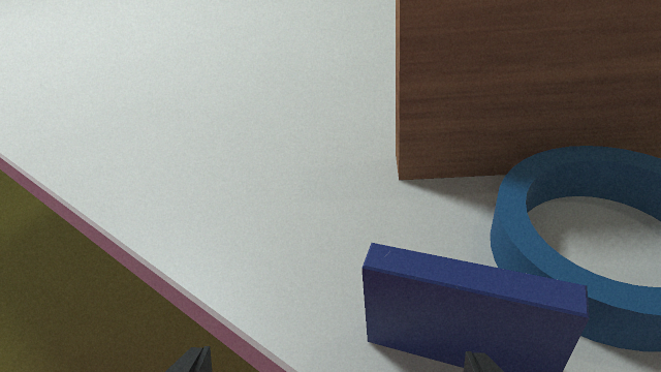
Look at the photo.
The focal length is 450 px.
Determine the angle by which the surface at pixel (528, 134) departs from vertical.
0°

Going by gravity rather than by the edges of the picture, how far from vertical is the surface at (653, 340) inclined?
0°

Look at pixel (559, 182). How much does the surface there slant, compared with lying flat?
90°

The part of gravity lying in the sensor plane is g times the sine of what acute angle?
49°

